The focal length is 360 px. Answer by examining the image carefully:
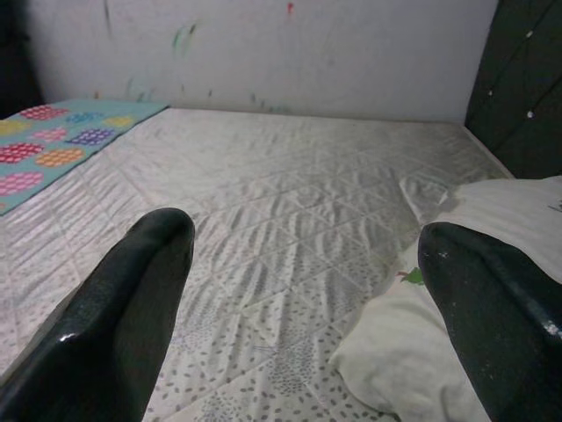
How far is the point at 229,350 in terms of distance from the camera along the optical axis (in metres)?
0.517

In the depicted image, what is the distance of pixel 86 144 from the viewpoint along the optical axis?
117.5 centimetres

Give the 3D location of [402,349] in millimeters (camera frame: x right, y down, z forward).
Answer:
(139, 160, 408)

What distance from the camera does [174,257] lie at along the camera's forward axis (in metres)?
0.087

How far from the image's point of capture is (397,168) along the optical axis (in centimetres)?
107.7

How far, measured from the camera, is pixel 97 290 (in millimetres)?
63

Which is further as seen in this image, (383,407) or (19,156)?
(19,156)

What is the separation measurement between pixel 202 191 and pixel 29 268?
402 millimetres

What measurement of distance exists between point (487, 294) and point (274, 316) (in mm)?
527

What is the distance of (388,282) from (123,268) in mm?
485

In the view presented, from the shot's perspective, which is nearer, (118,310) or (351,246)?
(118,310)

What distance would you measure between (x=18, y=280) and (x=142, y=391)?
2.365 feet

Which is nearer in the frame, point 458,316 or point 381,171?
point 458,316

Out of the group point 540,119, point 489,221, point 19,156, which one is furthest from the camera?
point 19,156

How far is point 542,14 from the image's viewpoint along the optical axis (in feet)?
3.138

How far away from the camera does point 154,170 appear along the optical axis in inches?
40.44

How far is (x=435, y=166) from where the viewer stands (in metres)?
1.087

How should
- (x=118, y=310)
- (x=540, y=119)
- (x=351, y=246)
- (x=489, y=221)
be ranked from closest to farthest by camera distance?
(x=118, y=310) → (x=489, y=221) → (x=351, y=246) → (x=540, y=119)

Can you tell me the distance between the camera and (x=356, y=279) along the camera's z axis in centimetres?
65.5

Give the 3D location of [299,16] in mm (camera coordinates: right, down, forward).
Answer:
(71, -731, 1345)

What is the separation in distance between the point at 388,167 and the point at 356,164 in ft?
0.318

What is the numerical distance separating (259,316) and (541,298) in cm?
54.1

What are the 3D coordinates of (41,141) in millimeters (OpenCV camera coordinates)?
(-793, -228, 1183)
